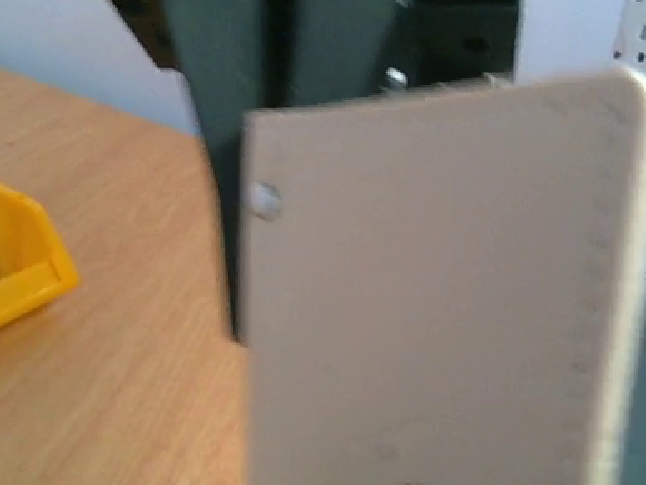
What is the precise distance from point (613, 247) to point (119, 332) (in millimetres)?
511

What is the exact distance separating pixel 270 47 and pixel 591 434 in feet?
0.354

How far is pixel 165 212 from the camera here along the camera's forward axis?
688mm

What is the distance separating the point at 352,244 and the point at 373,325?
13 mm

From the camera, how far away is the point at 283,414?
11.9 centimetres

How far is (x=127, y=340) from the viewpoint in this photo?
0.527 m

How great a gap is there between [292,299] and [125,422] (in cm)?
39.0

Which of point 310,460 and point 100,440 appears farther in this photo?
point 100,440

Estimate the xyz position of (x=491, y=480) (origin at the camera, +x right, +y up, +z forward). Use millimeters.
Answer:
(20, -29, 76)

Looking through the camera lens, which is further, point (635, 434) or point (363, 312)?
point (635, 434)

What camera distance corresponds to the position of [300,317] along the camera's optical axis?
0.368 ft

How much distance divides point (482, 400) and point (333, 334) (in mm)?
33

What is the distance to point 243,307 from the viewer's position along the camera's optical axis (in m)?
0.132

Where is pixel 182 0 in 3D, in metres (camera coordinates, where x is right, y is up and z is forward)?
(-0.029, 0.051, 0.145)

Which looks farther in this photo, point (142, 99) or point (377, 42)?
point (142, 99)

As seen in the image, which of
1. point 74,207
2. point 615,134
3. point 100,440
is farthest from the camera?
point 74,207

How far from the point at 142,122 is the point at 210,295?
1.100 feet

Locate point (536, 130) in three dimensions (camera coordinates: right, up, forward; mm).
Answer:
(24, 12, 71)

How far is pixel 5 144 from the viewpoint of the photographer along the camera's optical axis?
0.727 metres

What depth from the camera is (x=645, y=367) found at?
0.641 m

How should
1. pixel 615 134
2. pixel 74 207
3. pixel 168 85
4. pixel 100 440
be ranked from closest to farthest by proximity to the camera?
pixel 615 134 → pixel 100 440 → pixel 74 207 → pixel 168 85

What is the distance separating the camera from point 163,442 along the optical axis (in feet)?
1.488

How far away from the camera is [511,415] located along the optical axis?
0.074 meters
